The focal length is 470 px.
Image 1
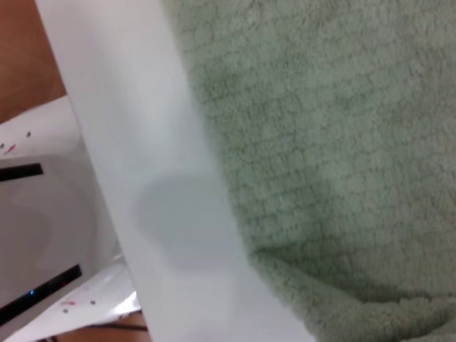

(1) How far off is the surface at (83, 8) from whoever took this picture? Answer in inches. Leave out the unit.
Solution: 9.1
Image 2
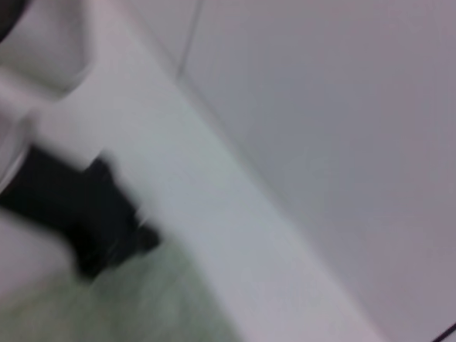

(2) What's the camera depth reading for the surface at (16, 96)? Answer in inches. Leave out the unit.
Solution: 18.4
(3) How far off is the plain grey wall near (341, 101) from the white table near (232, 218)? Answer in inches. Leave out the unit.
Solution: 5.7
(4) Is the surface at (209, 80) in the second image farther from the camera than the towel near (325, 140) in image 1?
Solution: yes
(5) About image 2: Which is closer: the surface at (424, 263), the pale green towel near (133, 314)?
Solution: pale green towel near (133, 314)
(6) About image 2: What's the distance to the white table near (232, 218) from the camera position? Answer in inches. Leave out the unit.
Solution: 17.2
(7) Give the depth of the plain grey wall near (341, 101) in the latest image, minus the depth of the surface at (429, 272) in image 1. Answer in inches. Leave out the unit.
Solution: 8.4
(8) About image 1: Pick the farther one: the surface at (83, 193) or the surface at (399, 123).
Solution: surface at (83, 193)
